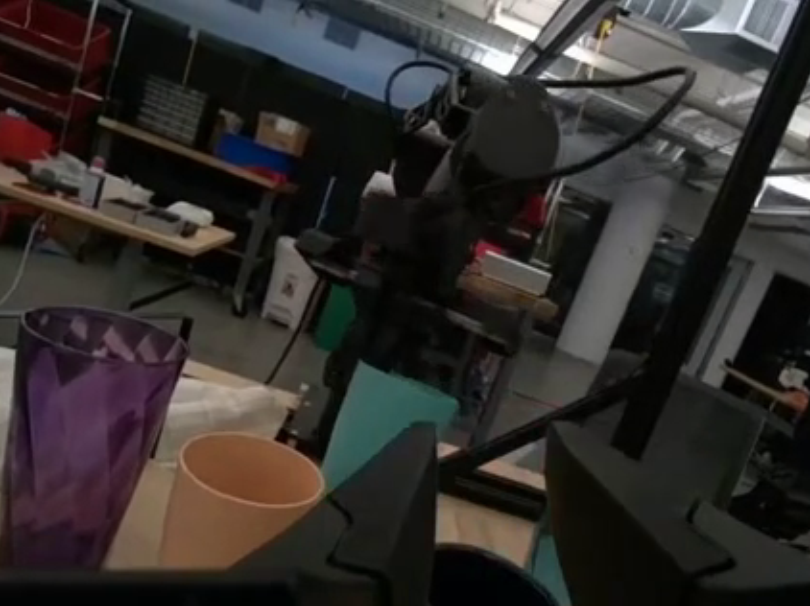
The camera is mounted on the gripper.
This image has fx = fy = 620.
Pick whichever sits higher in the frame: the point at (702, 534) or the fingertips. The fingertips.
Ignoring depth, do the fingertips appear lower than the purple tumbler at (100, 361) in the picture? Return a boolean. True.
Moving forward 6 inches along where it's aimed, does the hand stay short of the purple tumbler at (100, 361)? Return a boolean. True
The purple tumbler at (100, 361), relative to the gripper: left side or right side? Left.
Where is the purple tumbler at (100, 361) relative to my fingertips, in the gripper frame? Left by 7.7 inches, down by 2.5 inches, forward by 8.3 inches.
